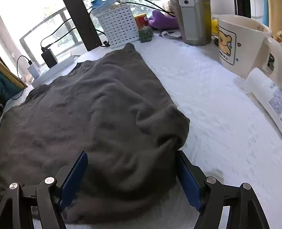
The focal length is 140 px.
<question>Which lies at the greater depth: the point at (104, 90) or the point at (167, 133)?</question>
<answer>the point at (104, 90)</answer>
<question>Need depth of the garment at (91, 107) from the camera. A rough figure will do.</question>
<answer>about 18 centimeters</answer>
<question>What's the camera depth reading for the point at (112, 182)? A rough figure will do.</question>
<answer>about 11 centimeters</answer>
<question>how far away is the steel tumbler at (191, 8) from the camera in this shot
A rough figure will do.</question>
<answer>about 18 centimeters</answer>
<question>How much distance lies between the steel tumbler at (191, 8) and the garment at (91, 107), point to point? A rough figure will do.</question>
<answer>about 25 centimeters</answer>
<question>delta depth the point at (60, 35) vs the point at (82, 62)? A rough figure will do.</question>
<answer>about 116 centimeters</answer>
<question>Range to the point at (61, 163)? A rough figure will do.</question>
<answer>about 14 centimeters</answer>
